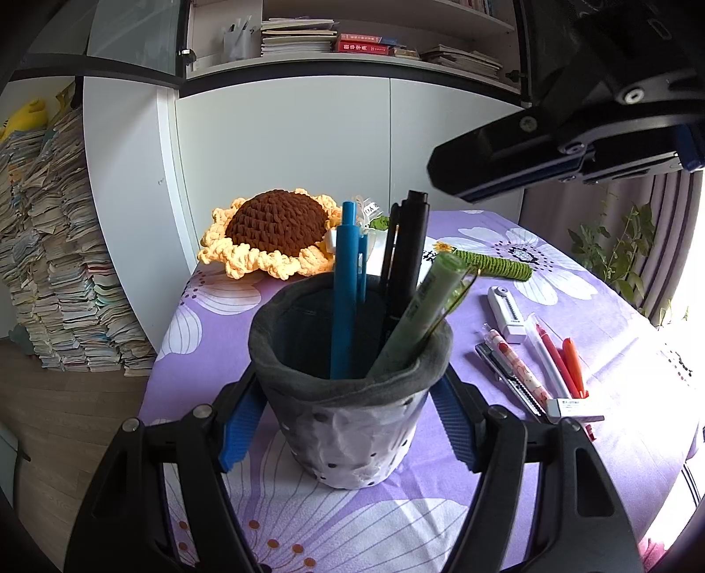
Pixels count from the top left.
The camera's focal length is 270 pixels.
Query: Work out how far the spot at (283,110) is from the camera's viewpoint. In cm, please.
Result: 50.6cm
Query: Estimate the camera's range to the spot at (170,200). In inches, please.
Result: 19.0in
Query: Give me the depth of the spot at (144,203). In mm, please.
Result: 460mm
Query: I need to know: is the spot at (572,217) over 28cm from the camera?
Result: Yep
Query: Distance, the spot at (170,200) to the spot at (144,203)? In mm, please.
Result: 72mm
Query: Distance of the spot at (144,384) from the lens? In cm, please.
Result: 72.7cm
